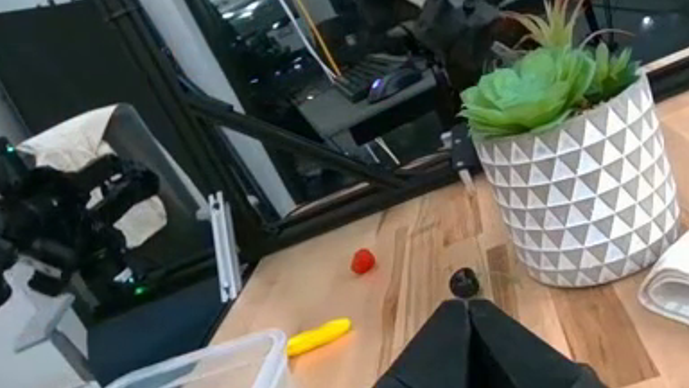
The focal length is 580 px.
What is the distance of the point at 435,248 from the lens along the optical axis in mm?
592

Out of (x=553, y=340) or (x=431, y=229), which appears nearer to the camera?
(x=553, y=340)

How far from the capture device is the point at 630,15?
3.13m

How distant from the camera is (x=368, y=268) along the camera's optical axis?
2.030 feet

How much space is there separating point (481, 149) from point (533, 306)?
4.83 inches

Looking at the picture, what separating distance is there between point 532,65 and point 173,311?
0.66 m

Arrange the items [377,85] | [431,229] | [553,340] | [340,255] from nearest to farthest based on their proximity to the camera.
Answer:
1. [553,340]
2. [431,229]
3. [340,255]
4. [377,85]

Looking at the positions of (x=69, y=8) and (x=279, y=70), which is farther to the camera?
(x=279, y=70)

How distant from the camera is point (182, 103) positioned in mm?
781

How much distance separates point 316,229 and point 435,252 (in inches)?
10.50

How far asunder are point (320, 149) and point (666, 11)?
10.235 feet

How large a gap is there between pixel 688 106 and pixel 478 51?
27.9 centimetres

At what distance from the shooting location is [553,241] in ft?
1.32

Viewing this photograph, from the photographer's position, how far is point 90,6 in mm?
3029

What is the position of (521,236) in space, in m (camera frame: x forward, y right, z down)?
(0.429, 0.135, 0.032)

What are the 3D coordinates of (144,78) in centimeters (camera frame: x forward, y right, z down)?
(77.2, -24.6, -14.4)

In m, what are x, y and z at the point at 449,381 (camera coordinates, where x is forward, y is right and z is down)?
(0.070, 0.013, 0.023)

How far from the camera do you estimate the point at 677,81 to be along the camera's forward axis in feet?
2.24

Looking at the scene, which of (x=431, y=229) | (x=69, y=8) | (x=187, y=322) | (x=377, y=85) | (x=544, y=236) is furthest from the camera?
(x=69, y=8)

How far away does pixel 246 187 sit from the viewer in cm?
85.1

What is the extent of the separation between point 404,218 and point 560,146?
35.9 cm

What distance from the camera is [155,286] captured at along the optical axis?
897mm

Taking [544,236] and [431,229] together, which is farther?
[431,229]
